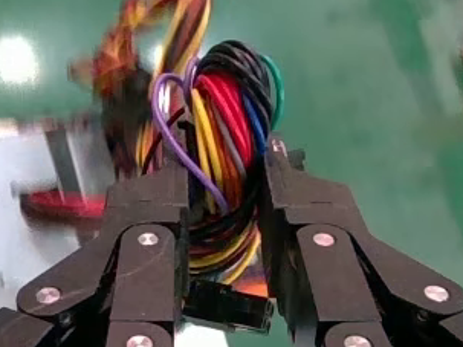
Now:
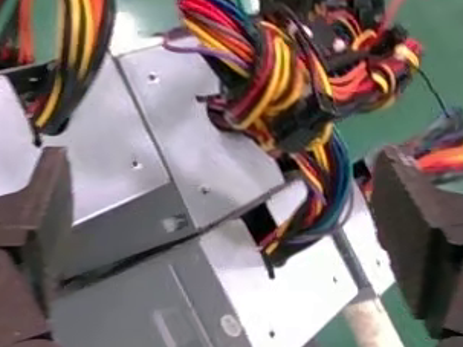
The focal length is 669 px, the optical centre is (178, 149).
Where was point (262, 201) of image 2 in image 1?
hidden
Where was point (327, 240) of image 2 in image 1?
out of view
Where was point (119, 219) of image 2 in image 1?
out of view
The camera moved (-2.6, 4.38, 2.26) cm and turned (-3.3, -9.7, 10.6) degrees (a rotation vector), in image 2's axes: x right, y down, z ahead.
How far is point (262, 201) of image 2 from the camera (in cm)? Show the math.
Match in image 1: hidden, so can't triangulate
Depth by eye ≈ 30.3 cm
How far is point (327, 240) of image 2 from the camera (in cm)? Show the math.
Match in image 1: out of view, so can't triangulate
Depth by eye ≈ 32.7 cm
